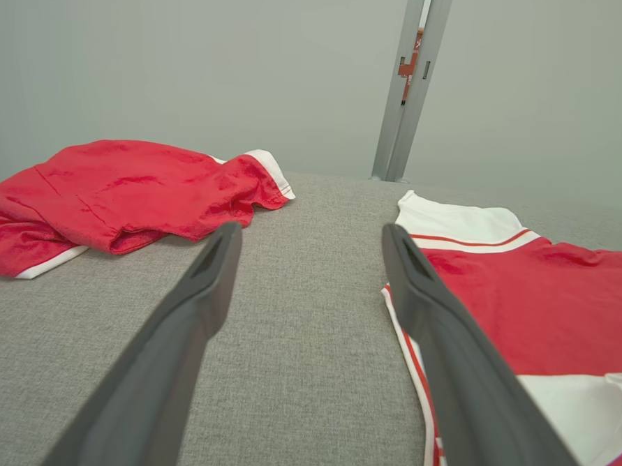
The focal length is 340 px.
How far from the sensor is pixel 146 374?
0.06m

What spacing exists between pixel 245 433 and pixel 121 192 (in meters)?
0.26

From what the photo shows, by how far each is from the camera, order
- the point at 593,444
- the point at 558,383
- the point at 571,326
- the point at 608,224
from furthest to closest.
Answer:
the point at 608,224, the point at 571,326, the point at 558,383, the point at 593,444

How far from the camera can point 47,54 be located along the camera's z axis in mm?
639

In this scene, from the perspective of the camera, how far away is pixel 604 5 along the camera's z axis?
2.022 feet

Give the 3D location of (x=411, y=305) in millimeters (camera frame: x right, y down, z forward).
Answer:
(25, 18, 85)

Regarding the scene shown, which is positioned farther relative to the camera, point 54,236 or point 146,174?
point 146,174

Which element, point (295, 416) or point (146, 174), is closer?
point (295, 416)

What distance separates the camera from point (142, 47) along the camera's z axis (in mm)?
642

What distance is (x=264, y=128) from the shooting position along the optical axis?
0.74 metres

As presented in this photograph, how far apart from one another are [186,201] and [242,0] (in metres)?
0.49

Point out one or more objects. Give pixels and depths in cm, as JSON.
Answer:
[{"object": "shirt", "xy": [588, 311], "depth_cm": 28.2}]

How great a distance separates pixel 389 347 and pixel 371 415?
0.05 metres

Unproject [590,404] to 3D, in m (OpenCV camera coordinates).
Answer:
(0.152, 0.093, 0.186)

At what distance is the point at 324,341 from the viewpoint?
23.8 cm

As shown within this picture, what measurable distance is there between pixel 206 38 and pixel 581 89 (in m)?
0.78

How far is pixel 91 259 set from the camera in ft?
0.93

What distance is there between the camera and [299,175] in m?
0.47
